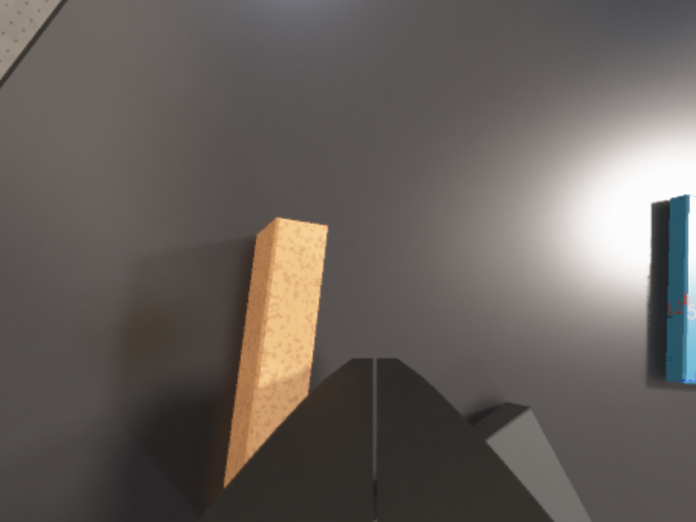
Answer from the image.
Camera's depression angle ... 73 degrees
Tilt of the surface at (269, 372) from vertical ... 89 degrees
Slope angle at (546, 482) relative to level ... 0 degrees
